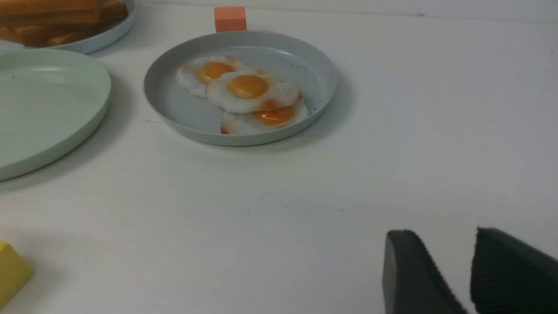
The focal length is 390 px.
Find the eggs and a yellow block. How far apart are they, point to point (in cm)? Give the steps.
Eggs: at (249, 87), depth ≈ 37.5 cm
Yellow block: at (11, 272), depth ≈ 23.7 cm
Offset across the image ≈ 18.9 cm
Depth offset = 37.5 - 23.7 = 13.8 cm
Total distance = √(offset across the image² + depth offset²) = √(18.9² + 13.8²) = 23.4 cm
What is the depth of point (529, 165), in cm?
33.0
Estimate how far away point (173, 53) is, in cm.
42.1
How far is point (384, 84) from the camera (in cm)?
41.7
